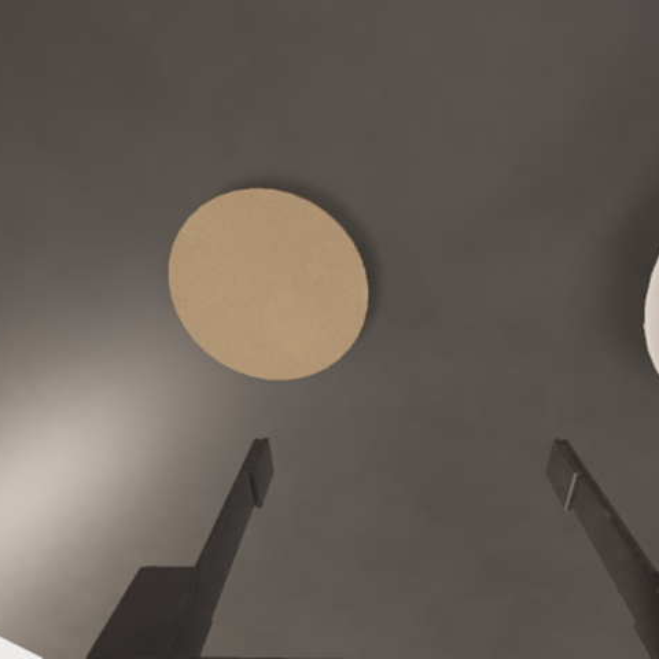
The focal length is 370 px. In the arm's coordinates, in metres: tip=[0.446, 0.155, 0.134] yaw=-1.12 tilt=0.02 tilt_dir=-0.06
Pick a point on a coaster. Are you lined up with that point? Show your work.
Coaster: at (268, 283)
Going straight down, the gripper lands at: (400, 369)
Offset right in the image ≈ -0.063 m
Offset up in the image ≈ 0.048 m
Image right, in the arm's axes = (cos(yaw), sin(yaw)) = (cos(-1.12), sin(-1.12)) = (0.436, -0.900)
Image up, in the arm's axes = (-sin(yaw), cos(yaw)) = (0.900, 0.436)
Move = offset right × image right + offset up × image up = -0.063 × (0.436, -0.900) + 0.048 × (0.900, 0.436) = (0.016, 0.078) m
Target = tip + move = (0.446, 0.155) + (0.016, 0.078) = (0.462, 0.233) m
Distance to move = √(0.016² + 0.078²) = 0.080 m
Lined up (within 0.02 m)? 0.080 ≥ 0.02, so no
